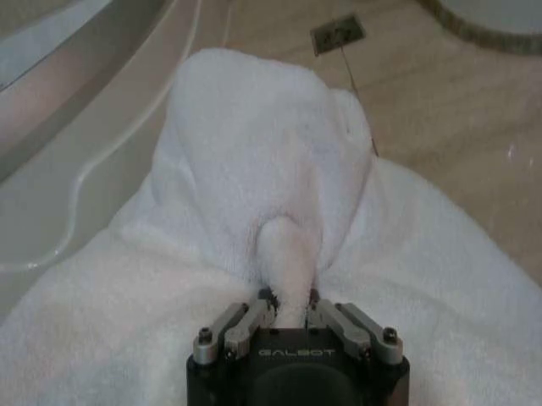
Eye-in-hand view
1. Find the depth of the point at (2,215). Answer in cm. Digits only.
29.5
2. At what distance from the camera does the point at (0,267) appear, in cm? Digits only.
30.5
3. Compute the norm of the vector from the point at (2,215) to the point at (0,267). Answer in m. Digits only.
0.047
